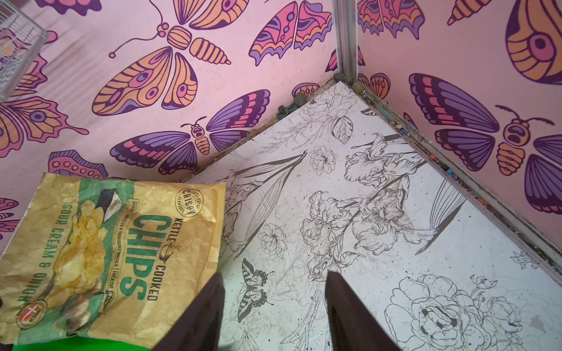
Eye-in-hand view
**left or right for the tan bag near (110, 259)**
left

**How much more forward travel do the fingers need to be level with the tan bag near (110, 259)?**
0.125 metres

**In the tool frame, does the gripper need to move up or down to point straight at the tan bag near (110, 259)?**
down

